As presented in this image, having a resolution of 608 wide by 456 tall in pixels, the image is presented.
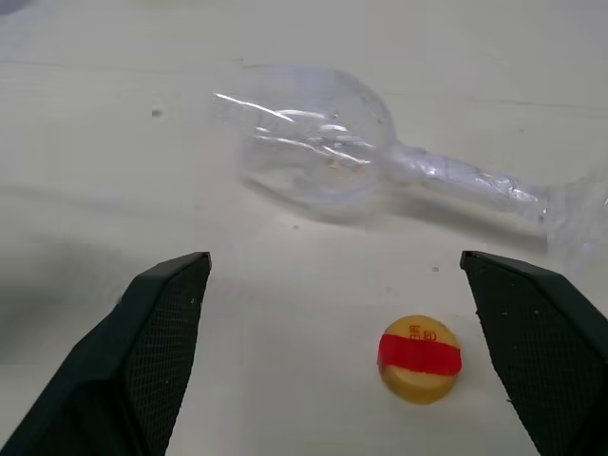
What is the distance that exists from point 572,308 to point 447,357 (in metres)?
0.094

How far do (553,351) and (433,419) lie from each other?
10.0 centimetres

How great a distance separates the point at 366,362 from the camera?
171 mm

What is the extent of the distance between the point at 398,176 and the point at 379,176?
1.1 cm

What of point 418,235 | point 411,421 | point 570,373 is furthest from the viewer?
point 418,235

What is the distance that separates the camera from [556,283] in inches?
2.89

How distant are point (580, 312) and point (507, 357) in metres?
0.021

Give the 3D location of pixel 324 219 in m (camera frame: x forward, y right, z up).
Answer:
(0.224, 0.017, 0.006)

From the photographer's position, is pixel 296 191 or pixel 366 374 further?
pixel 296 191

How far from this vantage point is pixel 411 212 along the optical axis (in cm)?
21.5

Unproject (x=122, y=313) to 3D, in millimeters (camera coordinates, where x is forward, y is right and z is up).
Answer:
(67, -31, -15)

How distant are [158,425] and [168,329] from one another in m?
0.017

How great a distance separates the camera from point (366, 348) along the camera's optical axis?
0.574 ft

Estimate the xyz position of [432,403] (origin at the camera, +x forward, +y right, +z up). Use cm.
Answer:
(15.5, 5.7, -7.2)

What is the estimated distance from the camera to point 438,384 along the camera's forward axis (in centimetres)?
14.8

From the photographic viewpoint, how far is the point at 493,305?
3.45 inches

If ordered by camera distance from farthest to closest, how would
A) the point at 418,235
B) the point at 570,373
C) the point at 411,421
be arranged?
1. the point at 418,235
2. the point at 411,421
3. the point at 570,373

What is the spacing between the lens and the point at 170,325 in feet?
0.240

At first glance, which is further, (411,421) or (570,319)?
(411,421)

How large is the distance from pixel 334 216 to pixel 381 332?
75 millimetres

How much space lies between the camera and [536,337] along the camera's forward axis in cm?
7.2

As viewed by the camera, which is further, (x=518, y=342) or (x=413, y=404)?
(x=413, y=404)

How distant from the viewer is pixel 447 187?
0.659 feet
